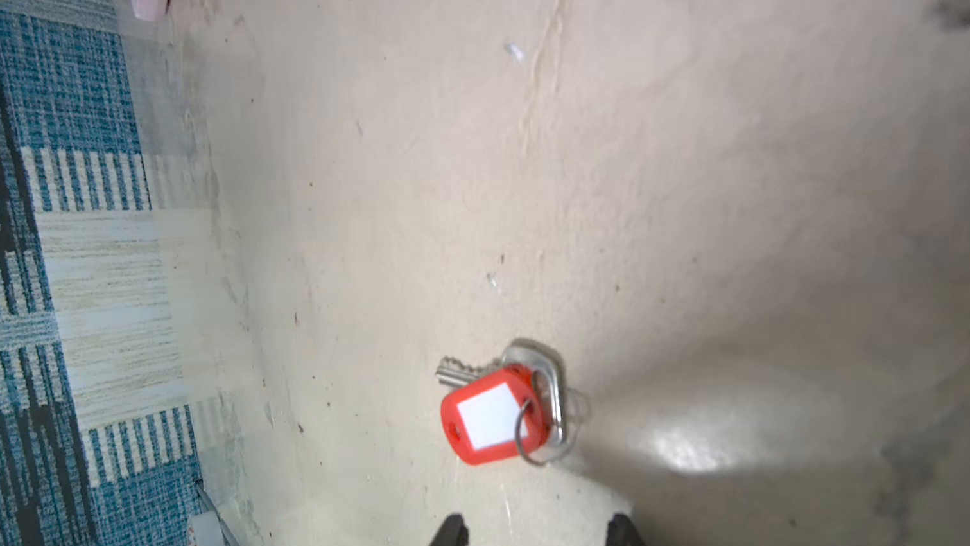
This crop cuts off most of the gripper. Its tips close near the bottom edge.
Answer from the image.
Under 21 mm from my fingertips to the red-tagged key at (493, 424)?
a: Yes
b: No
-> b
